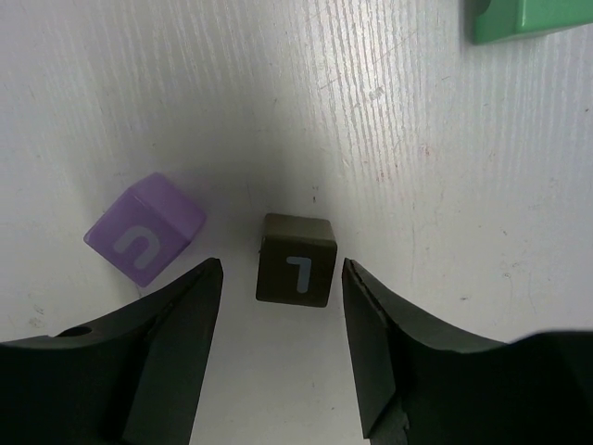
Query: From the camera, how far is point (x=3, y=147) (mm)?
Result: 151
Query: camera-to-point (x=258, y=358) minus camera-to-point (x=397, y=73) (mm)?
Result: 44
Query: Which of point (x=271, y=114) and point (x=53, y=303) is at the front, depth-wise?
Result: point (x=271, y=114)
Query: Could you figure out which of point (x=334, y=392) and point (x=467, y=227) is farther away?
Result: point (x=334, y=392)
Query: need distance point (x=467, y=227) to point (x=53, y=303)
In mm, please.
Result: 201
Query: I need the actual distance from point (x=3, y=147) to point (x=397, y=73), not the on-screen one. In mm, please.
Result: 166
